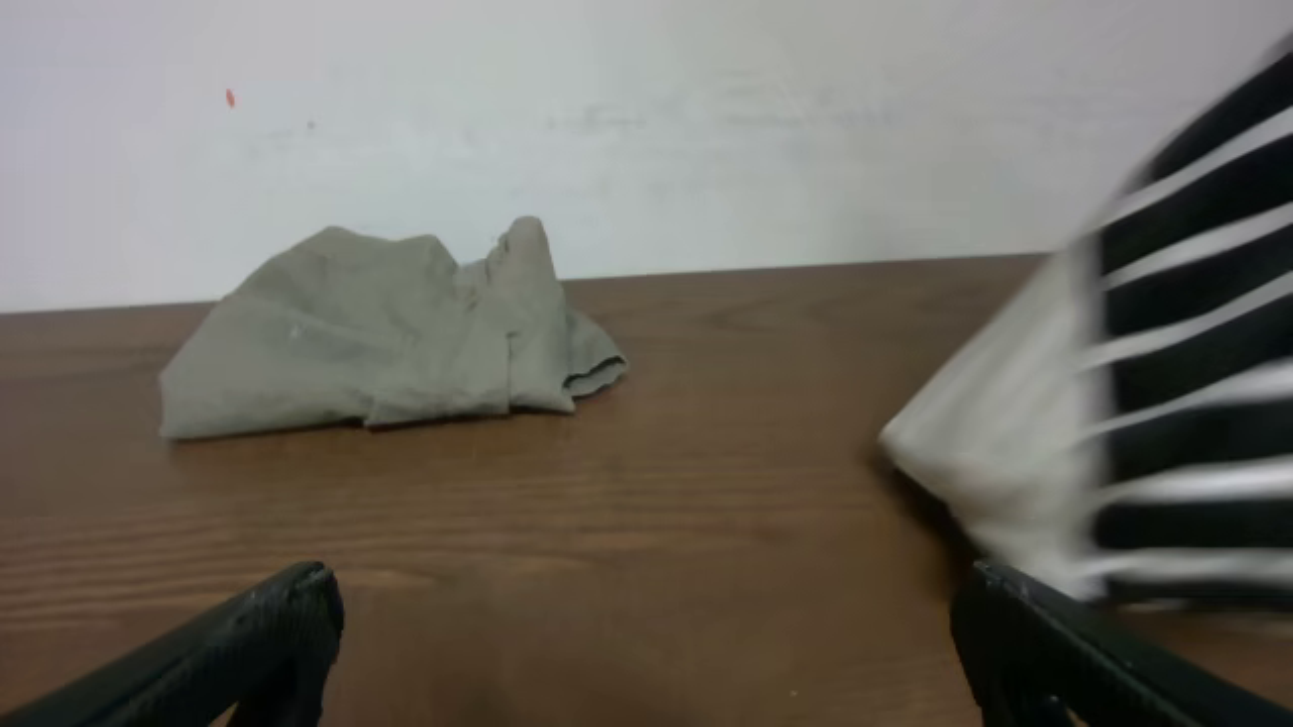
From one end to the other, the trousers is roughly 24.3 centimeters.
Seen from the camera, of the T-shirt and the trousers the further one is the trousers.
